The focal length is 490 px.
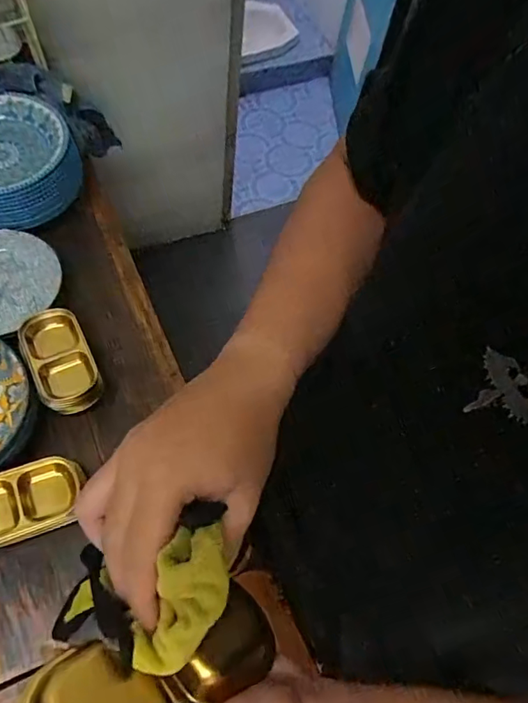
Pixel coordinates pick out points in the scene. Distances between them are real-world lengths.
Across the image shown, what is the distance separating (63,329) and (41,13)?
1.840 ft

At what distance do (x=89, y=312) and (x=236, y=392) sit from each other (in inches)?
24.00

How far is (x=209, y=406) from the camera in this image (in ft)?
0.891

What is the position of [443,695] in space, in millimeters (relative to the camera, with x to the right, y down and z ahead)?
(106, 205, 280)

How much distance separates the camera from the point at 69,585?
0.611m

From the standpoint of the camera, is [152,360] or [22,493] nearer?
[22,493]

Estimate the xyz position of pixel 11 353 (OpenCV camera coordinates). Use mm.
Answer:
(-362, 6, 686)

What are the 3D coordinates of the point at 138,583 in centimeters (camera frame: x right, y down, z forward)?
(-6.6, 12.1, 24.3)

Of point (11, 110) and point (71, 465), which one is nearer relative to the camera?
point (71, 465)

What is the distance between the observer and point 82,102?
942mm

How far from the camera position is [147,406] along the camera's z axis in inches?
31.82

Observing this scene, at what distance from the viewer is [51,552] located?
2.069 feet

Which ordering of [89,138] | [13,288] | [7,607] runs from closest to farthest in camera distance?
[7,607]
[13,288]
[89,138]

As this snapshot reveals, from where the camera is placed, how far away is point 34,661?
576 mm

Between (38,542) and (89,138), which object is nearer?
(38,542)

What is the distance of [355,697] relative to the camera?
27.3cm

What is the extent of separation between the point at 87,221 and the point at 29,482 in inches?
19.67

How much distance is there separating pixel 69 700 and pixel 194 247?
844 millimetres

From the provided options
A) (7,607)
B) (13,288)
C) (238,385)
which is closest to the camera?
(238,385)

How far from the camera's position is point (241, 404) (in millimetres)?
280

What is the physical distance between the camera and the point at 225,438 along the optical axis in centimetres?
27.0

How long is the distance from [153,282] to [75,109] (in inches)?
13.14

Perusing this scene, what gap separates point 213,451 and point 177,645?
9.8 centimetres
